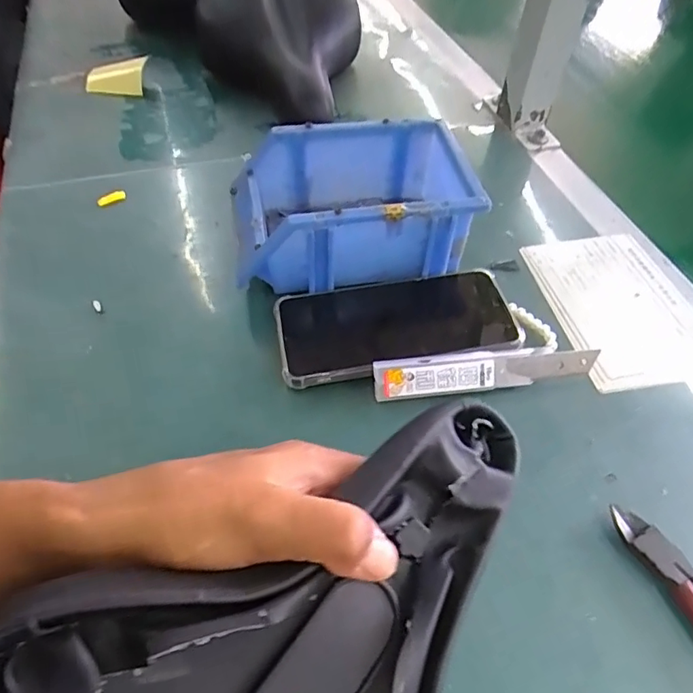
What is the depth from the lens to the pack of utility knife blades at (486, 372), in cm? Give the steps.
Edge pixels: (374, 383), (596, 359)
True size across the view ~ 15.0 cm
Size in pixels = sqrt((596 - 374)**2 + (383 - 359)**2) = 223 px
Focal length ~ 540 px
Depth = focal length * true size / size in pixels = 540 * 15.0 / 223 = 36.3 cm
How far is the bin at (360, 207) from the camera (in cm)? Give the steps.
Edge pixels: (234, 222), (491, 202)
True size across the view ~ 20.4 cm
Size in pixels = sqrt((491 - 234)**2 + (222 - 202)**2) = 258 px
Depth = focal length * true size / size in pixels = 540 * 20.4 / 258 = 42.7 cm
